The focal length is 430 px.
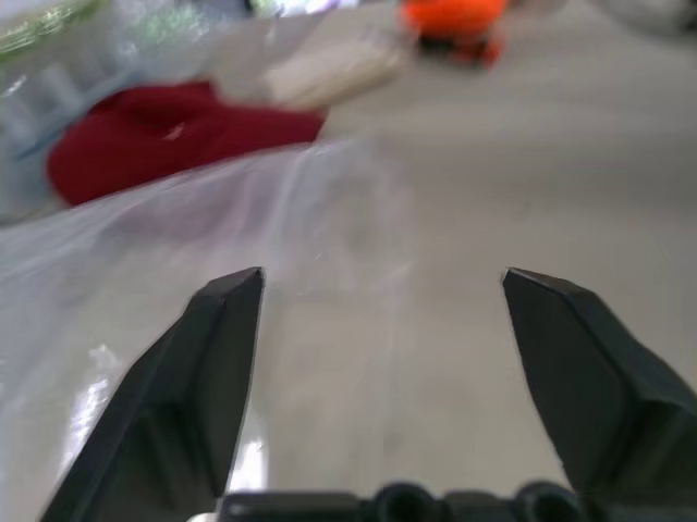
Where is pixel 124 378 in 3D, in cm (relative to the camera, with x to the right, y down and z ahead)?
(-3.4, 1.8, 6.5)

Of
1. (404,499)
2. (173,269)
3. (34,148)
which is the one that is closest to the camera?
(404,499)

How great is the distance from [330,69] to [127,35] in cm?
21.7

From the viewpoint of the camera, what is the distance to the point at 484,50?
378mm

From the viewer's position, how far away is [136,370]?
0.07 metres

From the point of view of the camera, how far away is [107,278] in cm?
26.1

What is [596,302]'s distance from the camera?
7.5cm

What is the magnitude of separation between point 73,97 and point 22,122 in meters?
0.05

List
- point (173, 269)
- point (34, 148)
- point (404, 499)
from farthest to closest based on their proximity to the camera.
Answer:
point (34, 148)
point (173, 269)
point (404, 499)

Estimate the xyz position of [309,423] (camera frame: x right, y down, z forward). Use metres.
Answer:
(-0.015, 0.064, 0.170)

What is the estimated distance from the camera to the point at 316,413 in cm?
17.2

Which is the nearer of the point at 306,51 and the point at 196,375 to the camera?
the point at 196,375

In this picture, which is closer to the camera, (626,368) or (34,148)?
(626,368)

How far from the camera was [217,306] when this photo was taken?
0.244 feet

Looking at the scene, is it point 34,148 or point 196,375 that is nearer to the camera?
point 196,375

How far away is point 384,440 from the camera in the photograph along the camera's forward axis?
15.7cm

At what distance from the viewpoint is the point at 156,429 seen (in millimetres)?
60

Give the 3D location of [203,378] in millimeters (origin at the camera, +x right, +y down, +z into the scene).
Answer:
(-22, 18, 65)

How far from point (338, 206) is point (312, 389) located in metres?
0.12

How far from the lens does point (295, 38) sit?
19.21 inches

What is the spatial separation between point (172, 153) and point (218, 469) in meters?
0.29

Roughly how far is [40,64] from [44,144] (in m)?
0.07

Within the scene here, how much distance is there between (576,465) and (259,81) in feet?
1.40
